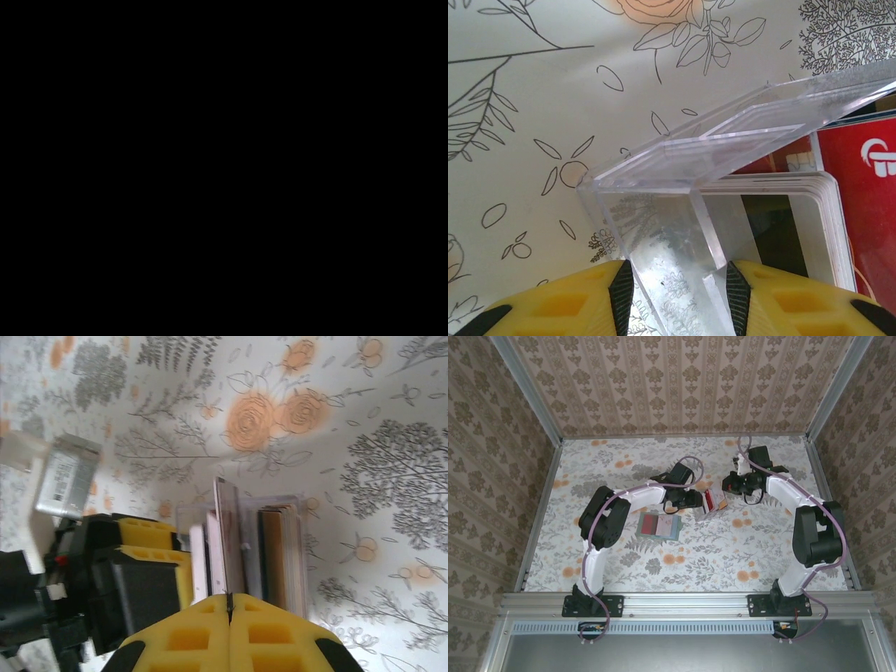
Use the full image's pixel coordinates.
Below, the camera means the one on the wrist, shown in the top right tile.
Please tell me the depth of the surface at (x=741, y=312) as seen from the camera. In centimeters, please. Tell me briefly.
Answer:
The camera is separated from the surface at (x=741, y=312) by 7.6 centimeters.
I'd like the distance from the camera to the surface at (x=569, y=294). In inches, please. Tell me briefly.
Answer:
Relative to the camera, the surface at (x=569, y=294) sits at a depth of 2.7 inches.
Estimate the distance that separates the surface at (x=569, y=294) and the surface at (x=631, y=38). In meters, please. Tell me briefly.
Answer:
The distance of the surface at (x=569, y=294) from the surface at (x=631, y=38) is about 0.081 meters.
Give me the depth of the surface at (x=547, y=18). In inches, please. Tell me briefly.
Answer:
Looking through the camera, the surface at (x=547, y=18) is about 3.3 inches away.
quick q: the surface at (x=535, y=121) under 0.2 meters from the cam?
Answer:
yep
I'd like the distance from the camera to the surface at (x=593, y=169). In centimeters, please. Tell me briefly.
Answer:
Looking through the camera, the surface at (x=593, y=169) is about 9.5 centimeters away.
